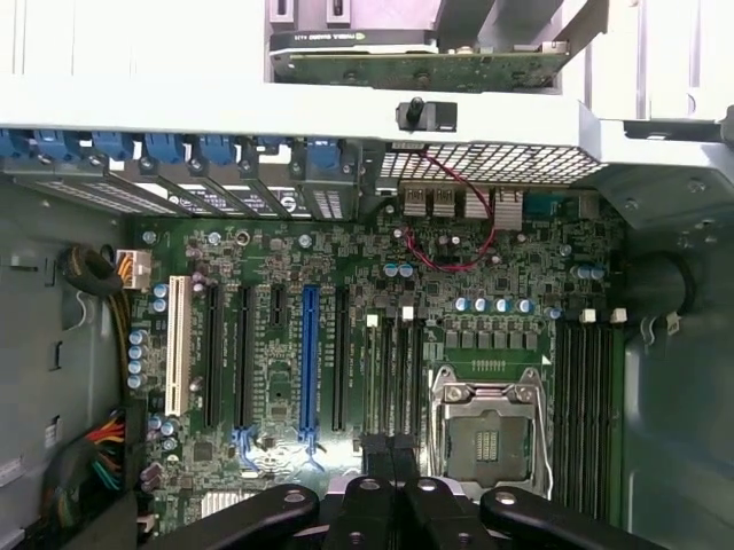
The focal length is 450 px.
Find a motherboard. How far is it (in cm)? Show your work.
Position in the image: (294, 340)
Opposite edges: (129, 377), (558, 352)
Span in the image = √((558 - 129)² + (377 - 352)²) = 430 px
Real span ≈ 27.8 cm
Depth = focal length × real span / span in the image = 450 × 27.8 / 430 = 29.1 cm
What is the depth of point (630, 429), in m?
0.295
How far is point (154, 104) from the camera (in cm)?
14.3
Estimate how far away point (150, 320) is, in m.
0.291
